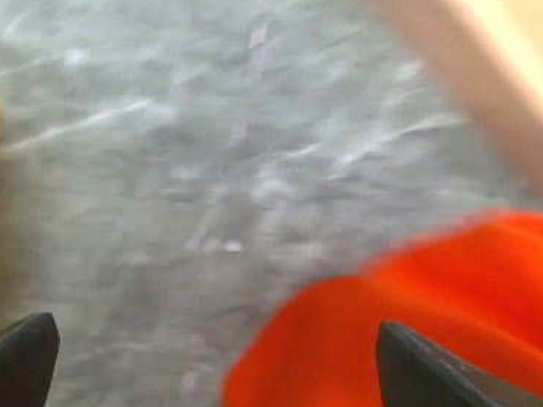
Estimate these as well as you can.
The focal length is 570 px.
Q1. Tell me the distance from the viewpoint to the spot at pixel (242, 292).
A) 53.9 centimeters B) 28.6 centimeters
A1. B) 28.6 centimeters

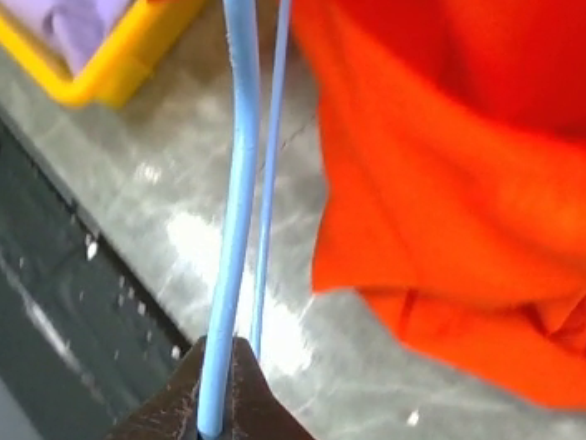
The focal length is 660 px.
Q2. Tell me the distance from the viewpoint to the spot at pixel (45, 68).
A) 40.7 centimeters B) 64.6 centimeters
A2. A) 40.7 centimeters

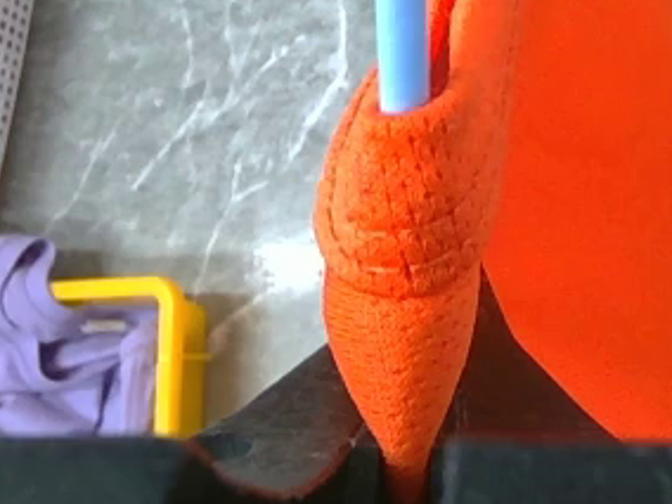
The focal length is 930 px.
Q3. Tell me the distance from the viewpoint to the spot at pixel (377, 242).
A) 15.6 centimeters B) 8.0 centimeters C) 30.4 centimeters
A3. B) 8.0 centimeters

